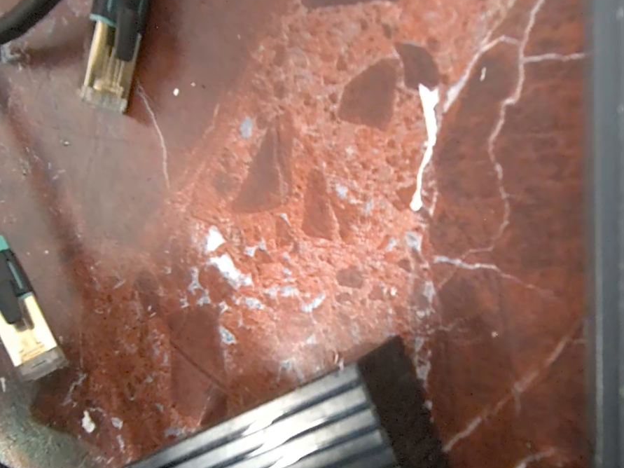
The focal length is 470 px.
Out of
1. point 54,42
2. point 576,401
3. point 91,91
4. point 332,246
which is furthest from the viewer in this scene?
point 54,42

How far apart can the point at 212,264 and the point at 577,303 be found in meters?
0.094

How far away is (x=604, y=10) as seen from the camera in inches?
2.84

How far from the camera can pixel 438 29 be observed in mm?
110

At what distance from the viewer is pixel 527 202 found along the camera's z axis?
9.9 cm

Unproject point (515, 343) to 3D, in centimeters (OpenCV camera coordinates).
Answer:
(4.5, 2.3, 9.8)

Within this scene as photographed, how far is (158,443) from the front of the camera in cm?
14.4

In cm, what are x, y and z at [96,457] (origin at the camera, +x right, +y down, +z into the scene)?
(-6.8, 6.7, 15.5)

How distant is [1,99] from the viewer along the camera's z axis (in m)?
0.183

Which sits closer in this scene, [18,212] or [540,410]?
[540,410]

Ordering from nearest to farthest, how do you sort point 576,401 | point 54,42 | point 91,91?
1. point 576,401
2. point 91,91
3. point 54,42

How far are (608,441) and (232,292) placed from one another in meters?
0.096

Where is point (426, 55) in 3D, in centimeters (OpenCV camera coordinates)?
(2.7, -3.9, 11.1)

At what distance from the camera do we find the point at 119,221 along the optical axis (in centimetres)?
15.5

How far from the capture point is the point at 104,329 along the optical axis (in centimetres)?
15.6

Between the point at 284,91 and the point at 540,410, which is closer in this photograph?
the point at 540,410

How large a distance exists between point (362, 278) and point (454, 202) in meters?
0.028

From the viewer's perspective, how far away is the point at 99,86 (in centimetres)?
14.6

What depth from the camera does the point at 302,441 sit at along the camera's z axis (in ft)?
0.297

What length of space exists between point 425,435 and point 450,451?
0.50 inches

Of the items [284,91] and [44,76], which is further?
[44,76]

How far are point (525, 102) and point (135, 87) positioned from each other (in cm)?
11.3
